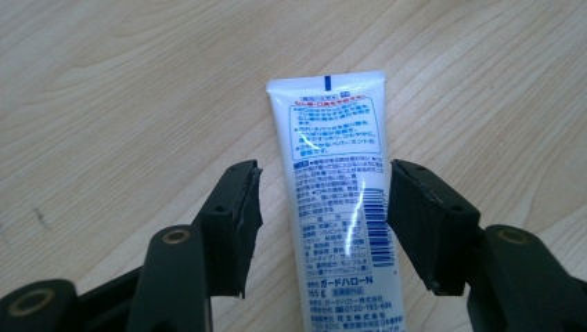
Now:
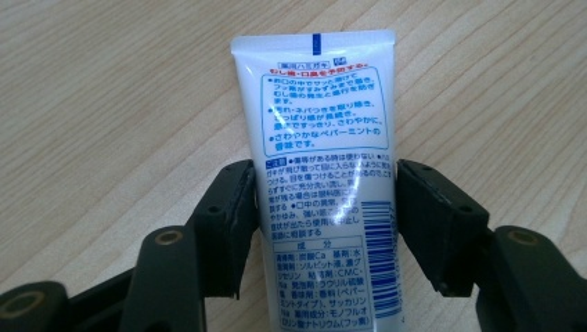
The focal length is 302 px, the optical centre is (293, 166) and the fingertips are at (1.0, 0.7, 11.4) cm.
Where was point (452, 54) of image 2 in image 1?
[429, 87]
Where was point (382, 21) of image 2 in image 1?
[376, 65]
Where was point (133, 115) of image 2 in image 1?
[196, 137]
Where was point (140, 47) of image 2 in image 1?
[201, 90]
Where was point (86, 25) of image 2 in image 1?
[165, 76]
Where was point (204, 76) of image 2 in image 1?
[247, 108]
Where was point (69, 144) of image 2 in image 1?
[151, 159]
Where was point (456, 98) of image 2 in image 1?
[434, 118]
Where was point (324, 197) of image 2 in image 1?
[335, 186]
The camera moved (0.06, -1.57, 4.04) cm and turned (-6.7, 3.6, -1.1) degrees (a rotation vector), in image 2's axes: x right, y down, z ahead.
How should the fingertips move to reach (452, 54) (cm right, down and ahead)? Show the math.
Same point in image 1: (429, 87)
Lens distortion: small
With the camera's turn undone = (429, 87) rotated by (6.7, -3.6, 1.1) degrees = (413, 53)
Disparity in x = 413 - 452 = -39 px
Pixels from centre = 413 - 293 = 120 px
Depth = (focal length * move right - pixels from centre * move ahead) / disparity = (302 * 0.06 - 120 * 4.04) / (-39) = (18.12 - 484.8) / (-39) = -466.68 / (-39) = 12.0 cm
Right of the camera = (x - centre x) * depth / focal length = (452 - 293) * 12.0 / 302 = 6.3 cm
Down from the camera = (y - centre y) * depth / focal length = (54 - 166) * 12.0 / 302 = -4.5 cm
From the fingertips = (right, down, depth) - fingertips = (6.3, -4.5, 12.0) - (1.0, 0.7, 11.4) = (5.3, -5.2, 0.6) cm
Between the fingers? no
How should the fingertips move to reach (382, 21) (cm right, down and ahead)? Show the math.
Same point in image 1: (376, 65)
Lens distortion: small
With the camera's turn undone = (376, 65) rotated by (6.7, -3.6, 1.1) degrees = (362, 27)
Disparity in x = 362 - 382 = -20 px
Pixels from centre = 362 - 293 = 69 px
Depth = (focal length * move right - pixels from centre * move ahead) / disparity = (302 * 0.06 - 69 * 4.04) / (-20) = (18.12 - 278.76) / (-20) = -260.64 / (-20) = 13.0 cm
Right of the camera = (x - centre x) * depth / focal length = (382 - 293) * 13.0 / 302 = 3.8 cm
Down from the camera = (y - centre y) * depth / focal length = (21 - 166) * 13.0 / 302 = -6.2 cm
From the fingertips = (right, down, depth) - fingertips = (3.8, -6.2, 13.0) - (1.0, 0.7, 11.4) = (2.8, -6.9, 1.6) cm
Between the fingers? no
